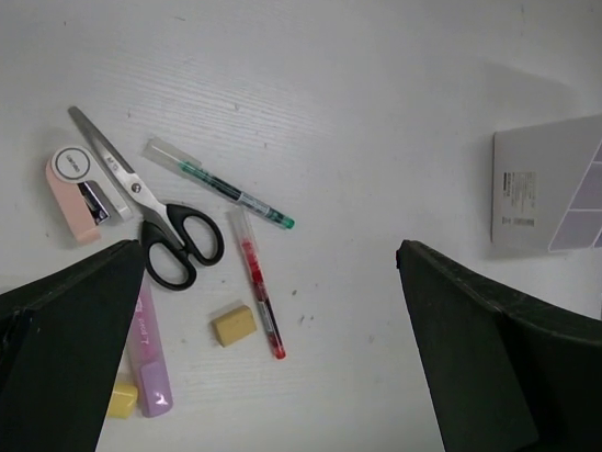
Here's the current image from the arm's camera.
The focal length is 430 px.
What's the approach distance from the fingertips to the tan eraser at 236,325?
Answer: 2.5 inches
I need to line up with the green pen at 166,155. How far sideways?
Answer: 3.5 inches to the left
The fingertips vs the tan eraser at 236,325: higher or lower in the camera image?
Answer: higher
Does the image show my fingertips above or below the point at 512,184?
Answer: below
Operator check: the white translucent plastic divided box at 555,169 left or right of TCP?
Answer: right
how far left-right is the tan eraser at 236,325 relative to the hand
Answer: 1.4 inches to the left
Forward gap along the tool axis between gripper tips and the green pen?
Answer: 6.2 inches
